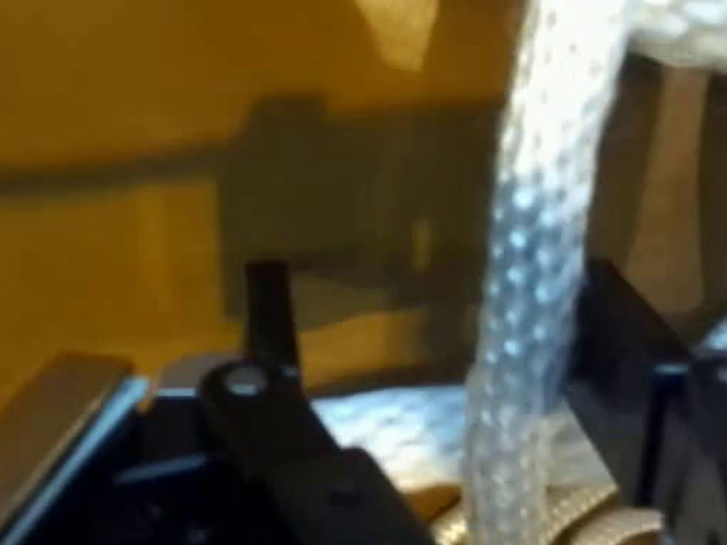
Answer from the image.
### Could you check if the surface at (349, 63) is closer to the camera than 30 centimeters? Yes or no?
yes

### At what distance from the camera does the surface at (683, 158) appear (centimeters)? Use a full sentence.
The camera is separated from the surface at (683, 158) by 17.1 centimeters.

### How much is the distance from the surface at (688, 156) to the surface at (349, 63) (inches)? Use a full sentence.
From the surface at (688, 156) to the surface at (349, 63) it is 2.2 inches.

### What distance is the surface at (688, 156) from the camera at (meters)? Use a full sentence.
In this image, the depth of the surface at (688, 156) is roughly 0.171 meters.

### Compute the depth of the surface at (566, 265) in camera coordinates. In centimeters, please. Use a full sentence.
The surface at (566, 265) sits 15.0 centimeters from the camera.

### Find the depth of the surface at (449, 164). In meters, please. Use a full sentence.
Relative to the camera, the surface at (449, 164) sits at a depth of 0.168 meters.

